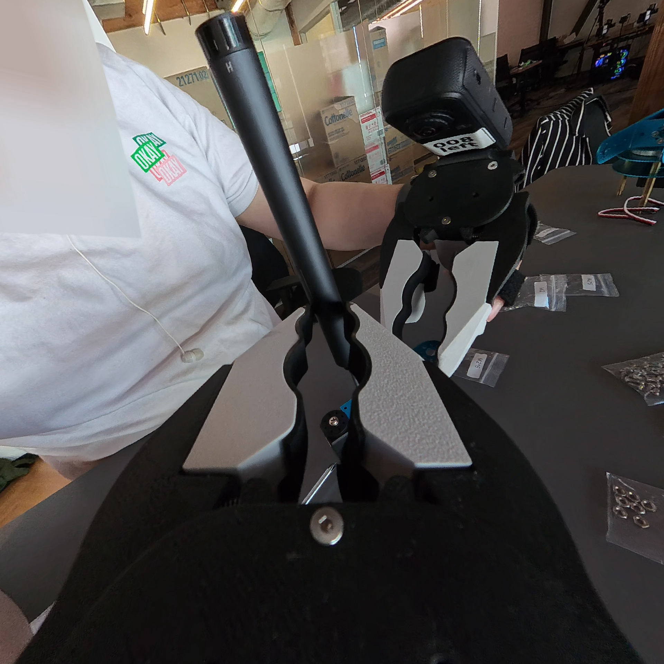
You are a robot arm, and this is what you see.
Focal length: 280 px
Prompt: Looking at this photo, is the spot at pixel <94, 311> or the spot at pixel <322, 1> farther from where the picture was taken?
Response: The spot at pixel <322, 1>

Prompt: Tell me how far into the scene the spot at pixel <438, 614> sits, measured from the camera. Write numbers in words.
Response: Four centimetres

Prompt: I need to know which of the spot at pixel <179, 313> and the spot at pixel <621, 393> is farther from the camera.
Response: The spot at pixel <179, 313>

Prompt: How far is the spot at pixel <271, 301> away from the spot at pixel <438, 614>? Write numbers in words.
Response: One hundred seventy-three centimetres

